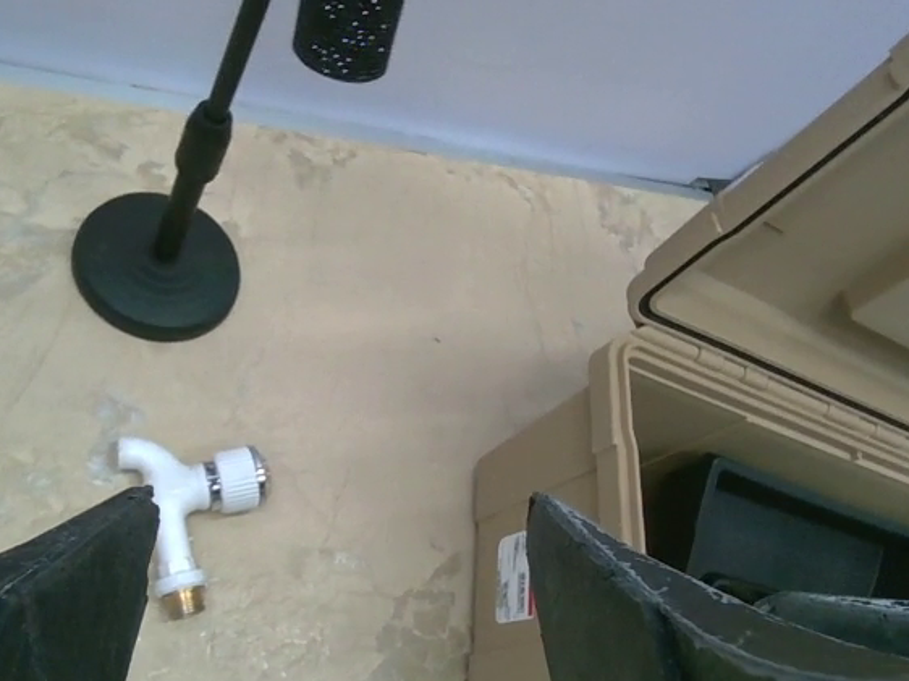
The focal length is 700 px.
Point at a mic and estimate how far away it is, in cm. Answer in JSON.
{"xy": [337, 49], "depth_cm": 26.1}
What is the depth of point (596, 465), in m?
0.372
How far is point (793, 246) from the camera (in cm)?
38.6
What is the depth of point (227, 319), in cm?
48.3
